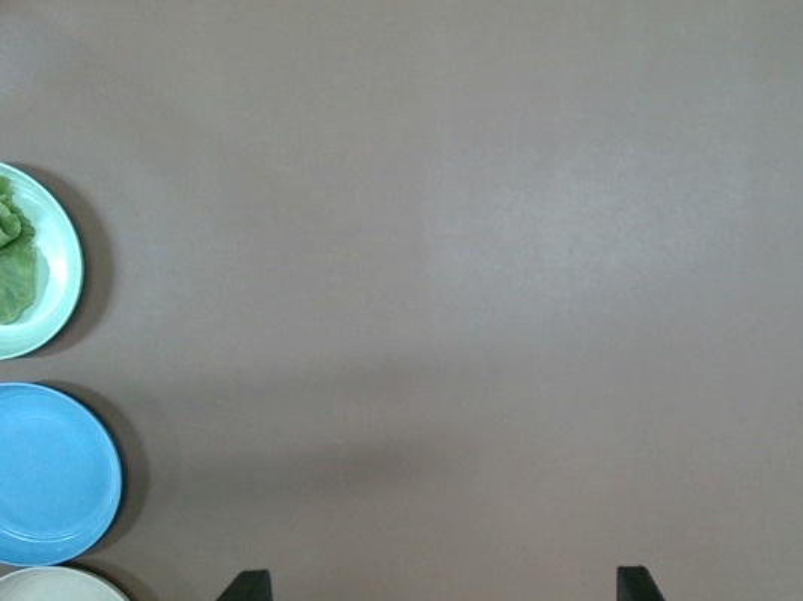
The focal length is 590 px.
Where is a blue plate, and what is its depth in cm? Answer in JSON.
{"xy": [58, 452], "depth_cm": 61.4}
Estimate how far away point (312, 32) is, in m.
0.576
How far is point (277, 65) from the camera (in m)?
0.580
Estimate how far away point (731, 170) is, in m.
0.599
